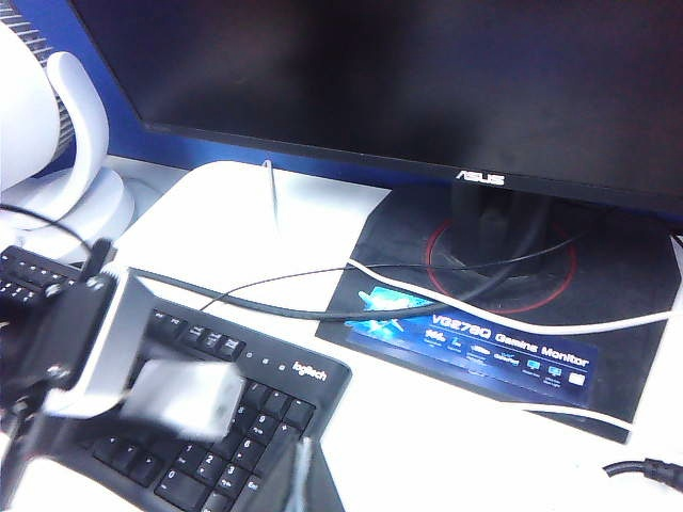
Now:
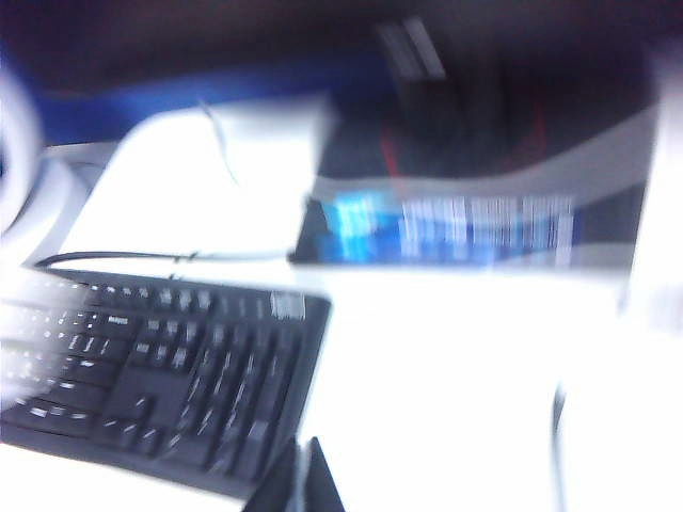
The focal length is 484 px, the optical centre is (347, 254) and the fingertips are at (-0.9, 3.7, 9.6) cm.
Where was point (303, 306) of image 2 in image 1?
[324, 368]
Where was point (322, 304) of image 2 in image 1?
[342, 370]
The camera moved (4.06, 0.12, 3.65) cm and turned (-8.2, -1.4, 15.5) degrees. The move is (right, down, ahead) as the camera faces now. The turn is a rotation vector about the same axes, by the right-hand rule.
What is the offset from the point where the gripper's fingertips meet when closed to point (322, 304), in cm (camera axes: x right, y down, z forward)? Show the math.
In image 1: (342, 370)
Lens distortion: small
With the camera's turn undone = (342, 370) rotated by (8.2, 1.4, -15.5) degrees = (375, 295)
Parallax in x = 375 - 322 = 53 px
Pixels from centre = 375 - 347 = 28 px
Depth = (focal length * move right - pixels from centre * move ahead) / parallax = (484 * 4.06 - 28 * 3.65) / 53 = (1965.04 - 102.2) / 53 = 1862.84 / 53 = 35.1 cm
Right of the camera = (x - centre x) * depth / focal length = (322 - 347) * 35.1 / 484 = -1.8 cm
Down from the camera = (y - centre y) * depth / focal length = (304 - 254) * 35.1 / 484 = 3.6 cm
From the fingertips = (right, down, depth) - fingertips = (-1.8, 3.6, 35.1) - (-0.9, 3.7, 9.6) = (-0.9, -0.1, 25.5) cm
If I closed now, would that point be between the fingertips? no
